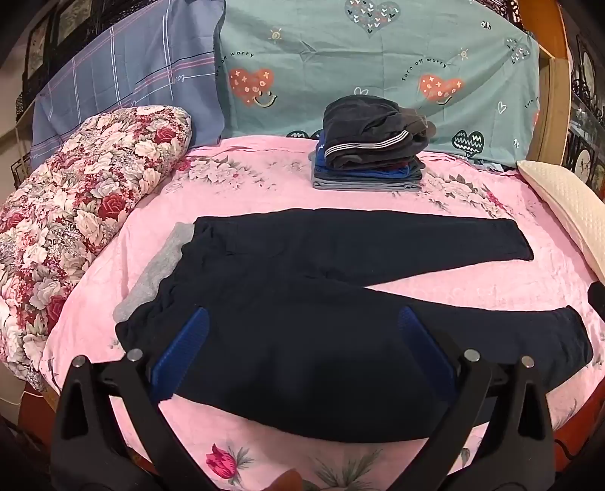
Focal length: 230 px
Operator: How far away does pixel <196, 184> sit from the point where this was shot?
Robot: It's about 0.518 metres away.
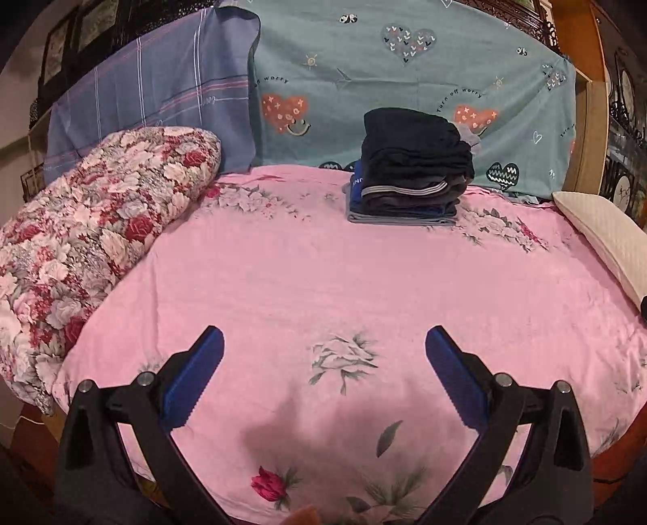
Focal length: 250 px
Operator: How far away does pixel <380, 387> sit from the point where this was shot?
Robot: It's about 0.217 metres away.
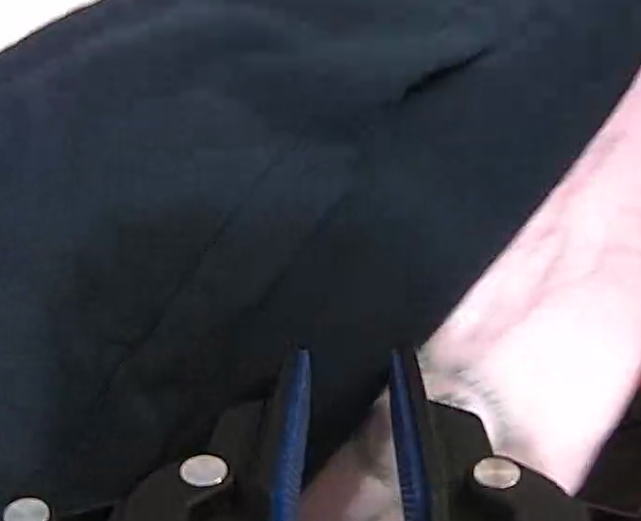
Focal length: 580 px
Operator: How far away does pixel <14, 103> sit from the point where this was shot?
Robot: It's about 0.158 metres away.
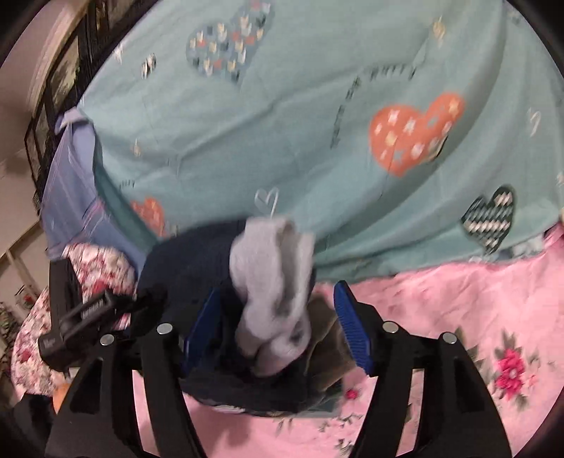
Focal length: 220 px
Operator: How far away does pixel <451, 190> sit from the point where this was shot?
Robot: It's about 0.269 metres away.
